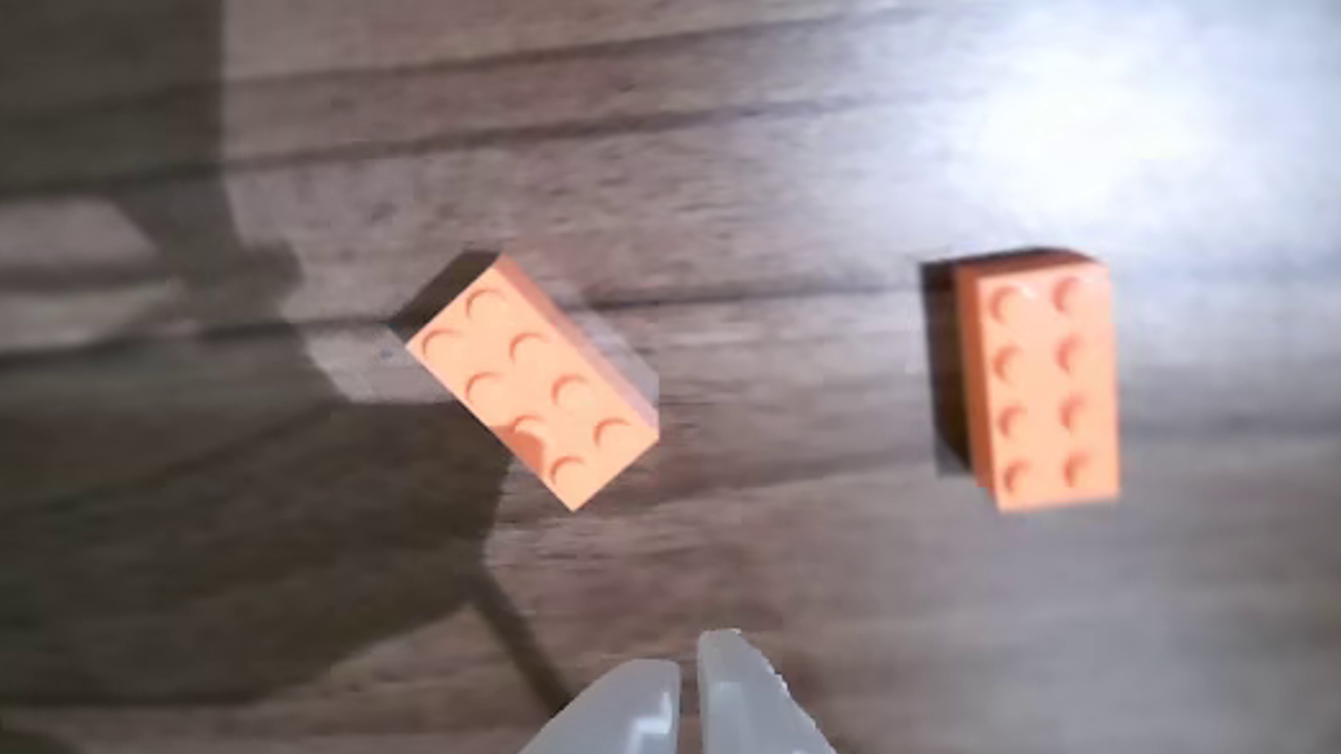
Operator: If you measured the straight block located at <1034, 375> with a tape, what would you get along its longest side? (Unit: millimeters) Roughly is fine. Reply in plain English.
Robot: It comes to about 33 mm.
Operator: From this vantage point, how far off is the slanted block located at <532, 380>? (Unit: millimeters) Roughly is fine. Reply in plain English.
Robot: Its depth is about 115 mm.
